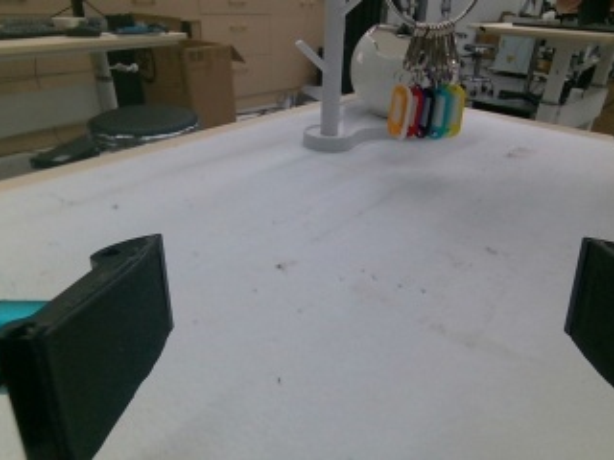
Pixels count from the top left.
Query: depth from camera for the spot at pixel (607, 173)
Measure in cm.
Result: Approx. 42.3 cm.
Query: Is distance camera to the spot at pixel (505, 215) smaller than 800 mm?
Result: Yes.
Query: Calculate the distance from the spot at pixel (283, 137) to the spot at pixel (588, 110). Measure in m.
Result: Approx. 2.479 m.
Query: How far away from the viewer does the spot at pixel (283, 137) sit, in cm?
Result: Approx. 49.7 cm.
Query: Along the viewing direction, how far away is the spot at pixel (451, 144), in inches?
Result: Approx. 19.3 in.
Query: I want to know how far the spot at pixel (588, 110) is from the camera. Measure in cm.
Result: Approx. 227.8 cm.
